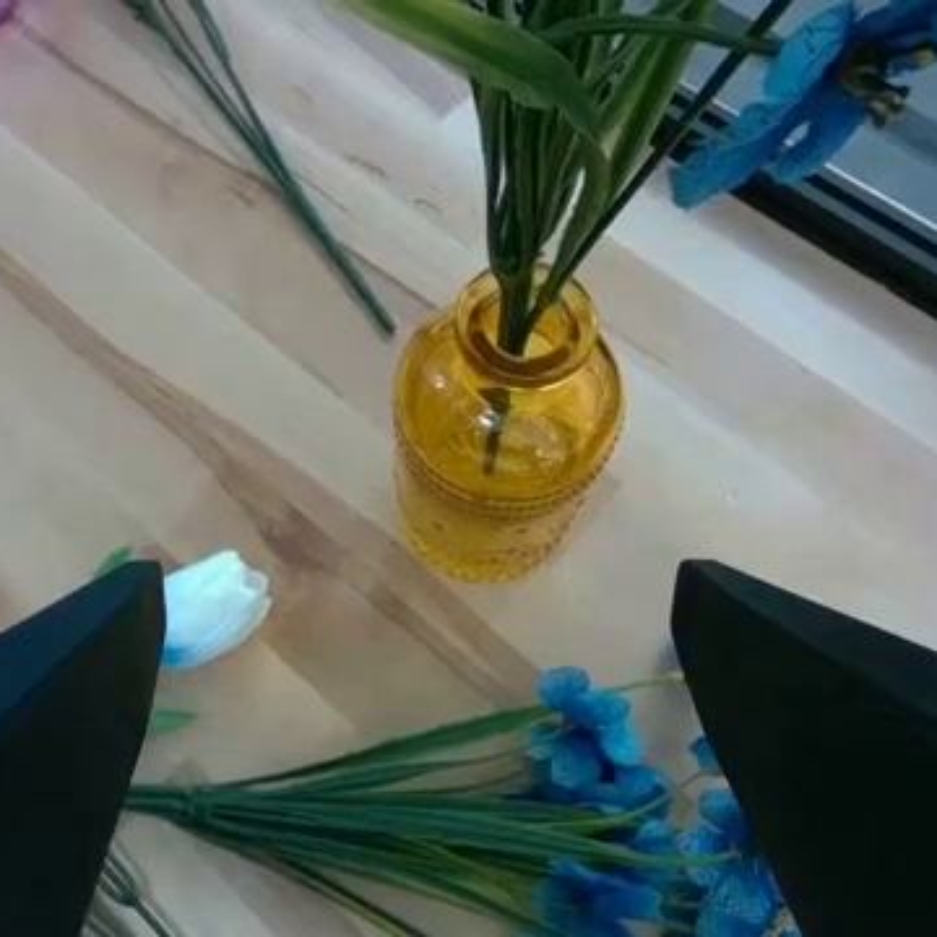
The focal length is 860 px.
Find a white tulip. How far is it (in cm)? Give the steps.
Pixel: (217, 597)
Opposite edges: (216, 555), (216, 657)
Size in the image = 657 - 555 = 102 px
Real size: about 3.4 cm
Depth = focal length * real size / size in the image = 860 * 3.4 / 102 = 28.7 cm
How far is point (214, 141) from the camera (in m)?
0.399
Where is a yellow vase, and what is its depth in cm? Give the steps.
Pixel: (506, 420)
Opposite edges: (394, 416), (613, 443)
Size in the image = sqrt((613 - 394)^2 + (443 - 416)^2) = 221 px
Real size: about 6.1 cm
Depth = focal length * real size / size in the image = 860 * 6.1 / 221 = 23.7 cm
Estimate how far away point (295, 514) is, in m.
0.325
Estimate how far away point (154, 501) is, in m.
0.329
